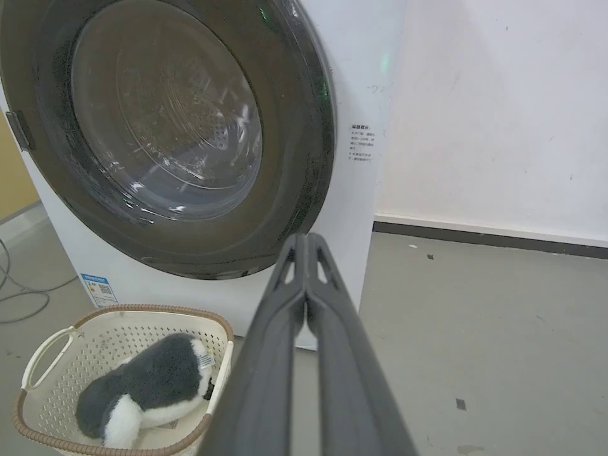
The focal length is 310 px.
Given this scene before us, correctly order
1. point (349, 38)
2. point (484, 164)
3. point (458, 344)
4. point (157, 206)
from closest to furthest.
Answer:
point (349, 38), point (157, 206), point (458, 344), point (484, 164)

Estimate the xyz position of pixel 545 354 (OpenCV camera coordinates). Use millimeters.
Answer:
(534, 281, 676)

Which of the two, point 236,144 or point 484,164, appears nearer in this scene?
point 236,144

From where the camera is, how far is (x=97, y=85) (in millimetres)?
456

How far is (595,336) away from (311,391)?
26.95 inches

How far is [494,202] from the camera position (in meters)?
0.923

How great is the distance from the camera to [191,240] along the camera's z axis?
0.497 metres

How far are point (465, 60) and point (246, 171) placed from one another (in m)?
0.634

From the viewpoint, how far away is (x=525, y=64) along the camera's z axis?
0.721 metres

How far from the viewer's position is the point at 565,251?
3.143 feet

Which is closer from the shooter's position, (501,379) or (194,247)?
(194,247)

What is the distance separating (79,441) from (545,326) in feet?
3.234

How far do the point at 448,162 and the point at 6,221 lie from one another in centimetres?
143.5

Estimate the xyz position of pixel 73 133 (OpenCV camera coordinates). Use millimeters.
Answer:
(-361, -148, 473)

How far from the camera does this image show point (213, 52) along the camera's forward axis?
1.300 feet

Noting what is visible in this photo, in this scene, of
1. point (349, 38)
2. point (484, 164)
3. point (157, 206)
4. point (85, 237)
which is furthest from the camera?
point (484, 164)

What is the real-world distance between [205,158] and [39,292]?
71.8cm

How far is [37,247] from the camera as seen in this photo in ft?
3.292

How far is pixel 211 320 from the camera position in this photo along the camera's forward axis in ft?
1.857

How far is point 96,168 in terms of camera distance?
0.501 metres

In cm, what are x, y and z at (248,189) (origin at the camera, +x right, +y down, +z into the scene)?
(-8.3, -5.7, 46.6)

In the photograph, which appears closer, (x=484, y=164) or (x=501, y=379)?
(x=501, y=379)

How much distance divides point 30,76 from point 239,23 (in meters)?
0.330
